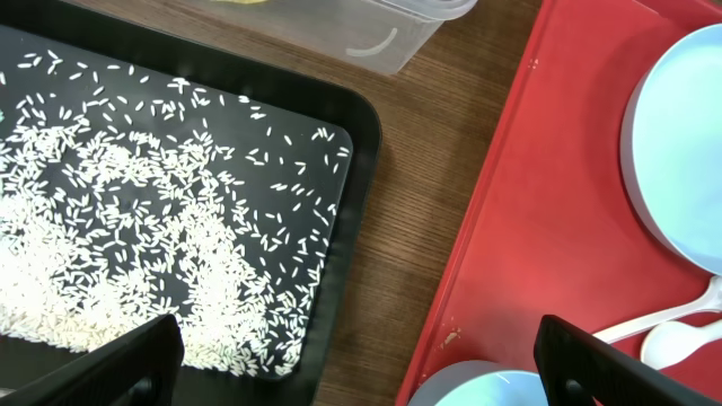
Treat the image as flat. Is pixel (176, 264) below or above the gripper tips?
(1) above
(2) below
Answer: (1)
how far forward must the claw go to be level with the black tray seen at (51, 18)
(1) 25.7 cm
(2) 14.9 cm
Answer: (2)
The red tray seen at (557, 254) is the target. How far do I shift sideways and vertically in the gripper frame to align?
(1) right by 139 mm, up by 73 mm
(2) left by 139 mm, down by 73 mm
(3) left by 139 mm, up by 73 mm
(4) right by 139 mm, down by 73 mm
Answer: (4)
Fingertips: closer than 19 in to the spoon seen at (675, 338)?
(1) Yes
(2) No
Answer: (1)
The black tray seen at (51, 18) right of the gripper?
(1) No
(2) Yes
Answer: (1)
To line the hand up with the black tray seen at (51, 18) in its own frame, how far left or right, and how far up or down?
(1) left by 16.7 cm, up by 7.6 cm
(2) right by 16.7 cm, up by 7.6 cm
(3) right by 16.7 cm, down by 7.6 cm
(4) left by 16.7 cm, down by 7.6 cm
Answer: (1)
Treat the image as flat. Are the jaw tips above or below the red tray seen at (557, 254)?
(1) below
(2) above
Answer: (1)
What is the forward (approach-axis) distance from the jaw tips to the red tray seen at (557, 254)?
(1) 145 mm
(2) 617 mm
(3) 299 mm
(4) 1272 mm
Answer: (1)
